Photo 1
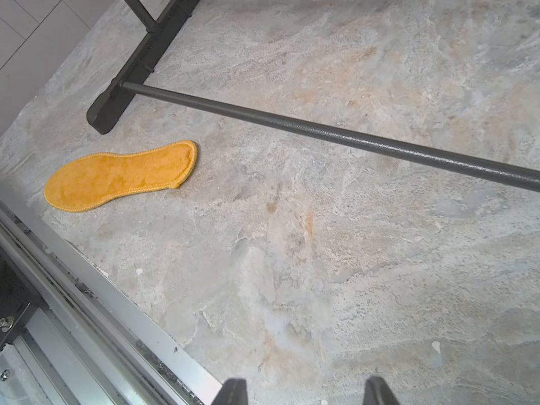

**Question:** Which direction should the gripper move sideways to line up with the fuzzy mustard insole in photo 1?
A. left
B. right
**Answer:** A. left

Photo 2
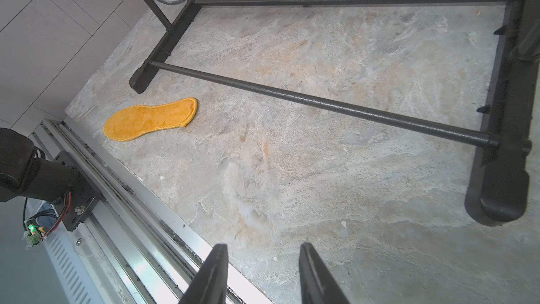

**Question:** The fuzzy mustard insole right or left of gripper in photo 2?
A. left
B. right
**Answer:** A. left

